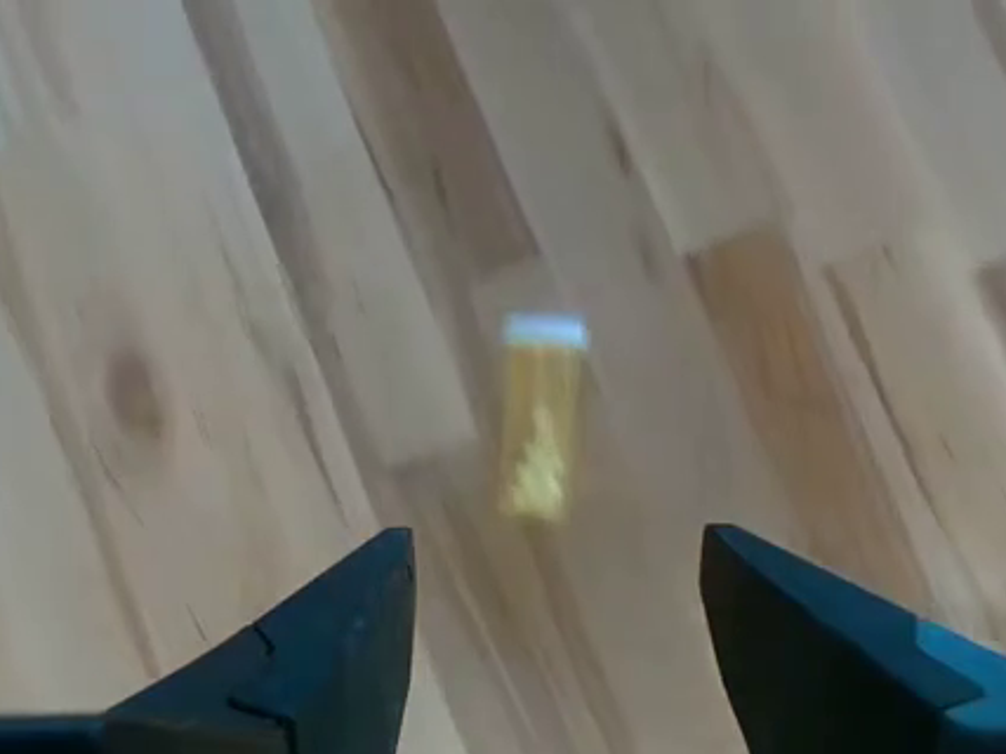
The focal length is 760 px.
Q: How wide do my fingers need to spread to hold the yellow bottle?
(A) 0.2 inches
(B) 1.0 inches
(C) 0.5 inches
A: (B) 1.0 inches
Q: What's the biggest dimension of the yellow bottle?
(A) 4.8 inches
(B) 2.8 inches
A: (B) 2.8 inches
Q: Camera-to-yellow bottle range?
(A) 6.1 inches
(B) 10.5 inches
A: (B) 10.5 inches
